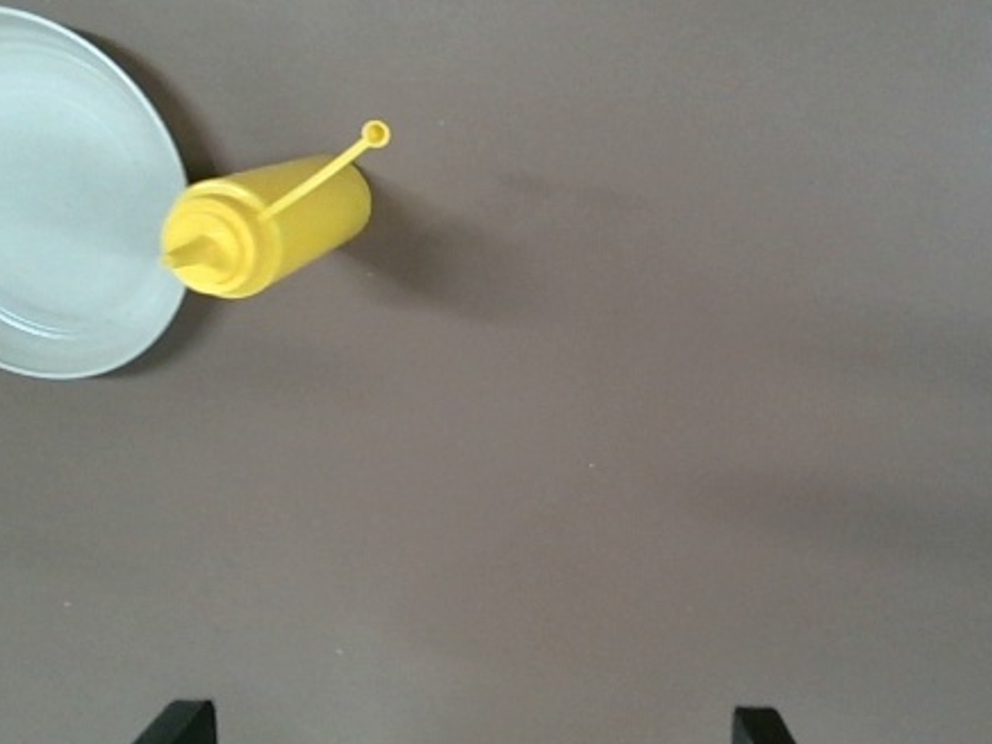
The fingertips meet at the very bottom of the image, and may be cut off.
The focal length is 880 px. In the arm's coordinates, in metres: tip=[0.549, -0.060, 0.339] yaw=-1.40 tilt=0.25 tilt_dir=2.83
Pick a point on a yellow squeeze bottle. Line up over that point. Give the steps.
Yellow squeeze bottle: at (240, 230)
Where the gripper would land: (585, 311)
Offset right in the picture ≈ -0.126 m
Offset up in the picture ≈ 0.063 m
Picture right, in the arm's axes = (cos(yaw), sin(yaw)) = (cos(-1.40), sin(-1.40)) = (0.170, -0.985)
Picture up, in the arm's axes = (-sin(yaw), cos(yaw)) = (0.985, 0.170)
Move = offset right × picture right + offset up × picture up = -0.126 × (0.170, -0.985) + 0.063 × (0.985, 0.170) = (0.041, 0.135) m
Goal = tip + move = (0.549, -0.060) + (0.041, 0.135) = (0.590, 0.075) m
Distance to move = √(0.041² + 0.135²) = 0.141 m
Lined up to begin with (within 0.02 m)? 0.141 ≥ 0.02, so no
